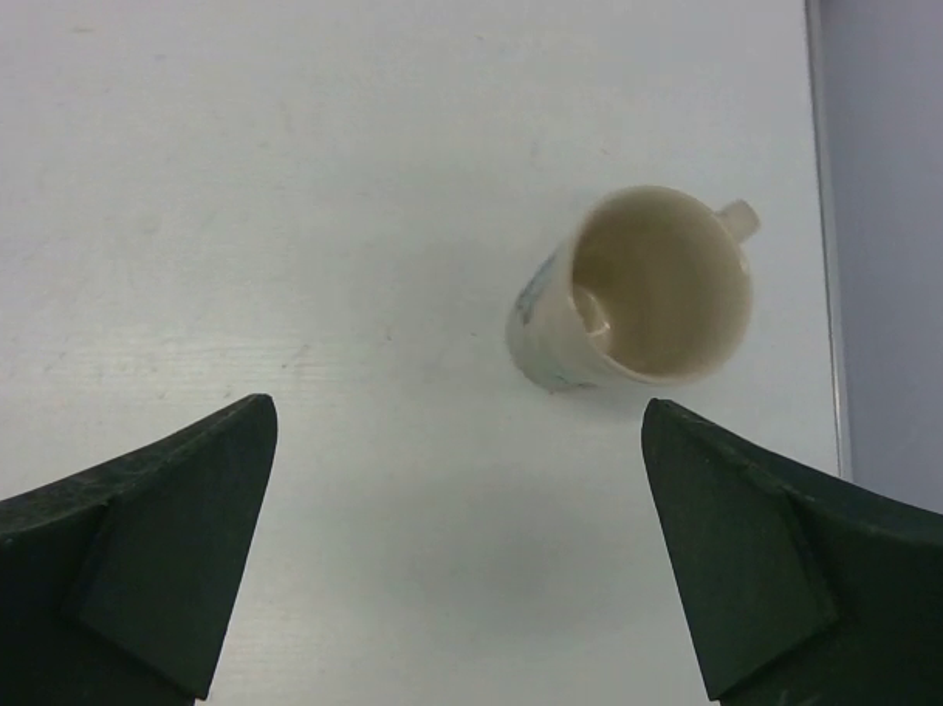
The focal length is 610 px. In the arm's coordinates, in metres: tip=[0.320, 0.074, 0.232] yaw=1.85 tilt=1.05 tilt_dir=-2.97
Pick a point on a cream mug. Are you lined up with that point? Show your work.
Cream mug: pixel (660, 281)
Spot straight below the gripper: (391, 427)
Gap right in the picture ≈ 0.138 m
Gap up in the picture ≈ 0.078 m
Picture right, in the arm's axes = (cos(yaw), sin(yaw)) = (cos(1.85), sin(1.85)) = (-0.276, 0.961)
Picture up, in the arm's axes = (-sin(yaw), cos(yaw)) = (-0.961, -0.276)
Move = gap right · picture right + gap up · picture up = 0.138 · (-0.276, 0.961) + 0.078 · (-0.961, -0.276) = (-0.113, 0.111) m
Goal = tip + move = (0.320, 0.074) + (-0.113, 0.111) = (0.207, 0.185) m
Length of the move = √((-0.113)² + 0.111²) = 0.158 m
Lined up (within 0.02 m)? 0.158 ≥ 0.02, so no
